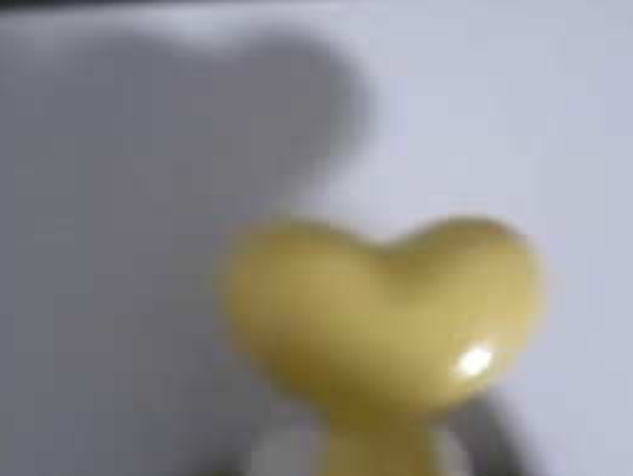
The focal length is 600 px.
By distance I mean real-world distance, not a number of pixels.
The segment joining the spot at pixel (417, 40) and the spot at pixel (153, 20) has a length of 19 millimetres.
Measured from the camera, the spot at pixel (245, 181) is 50 millimetres away.
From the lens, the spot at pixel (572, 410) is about 60 millimetres away.
